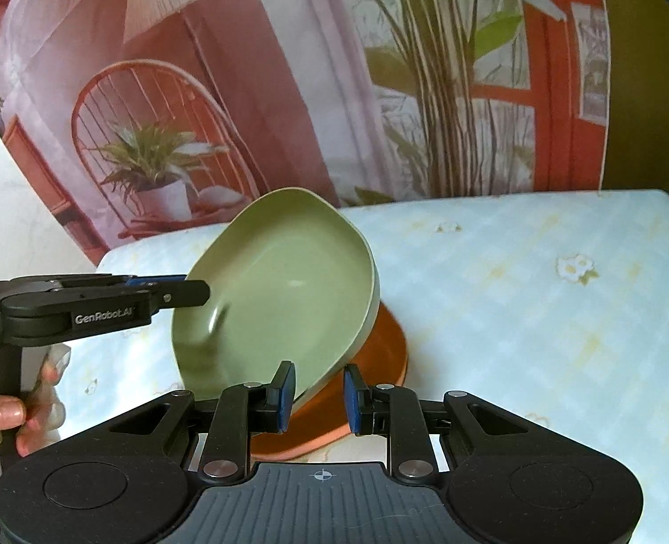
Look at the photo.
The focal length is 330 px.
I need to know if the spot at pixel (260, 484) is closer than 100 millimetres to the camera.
Yes.
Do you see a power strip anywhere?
No.
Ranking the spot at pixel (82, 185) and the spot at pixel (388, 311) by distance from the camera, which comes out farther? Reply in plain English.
It's the spot at pixel (82, 185).
